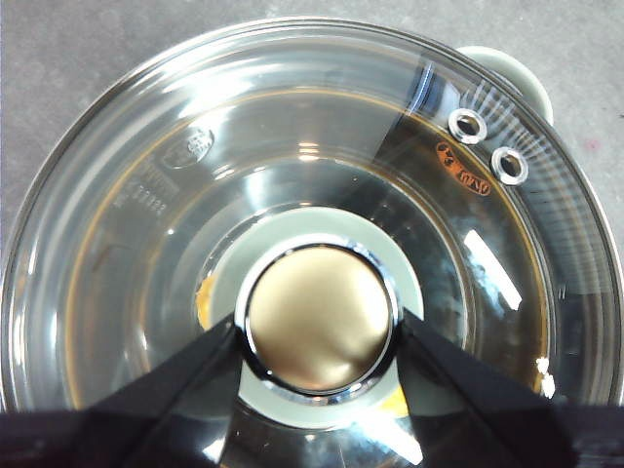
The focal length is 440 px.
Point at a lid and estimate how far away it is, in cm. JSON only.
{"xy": [267, 134], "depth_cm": 17.1}
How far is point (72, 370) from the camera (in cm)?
14.8
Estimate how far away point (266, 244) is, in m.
0.131
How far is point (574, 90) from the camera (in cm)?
35.5
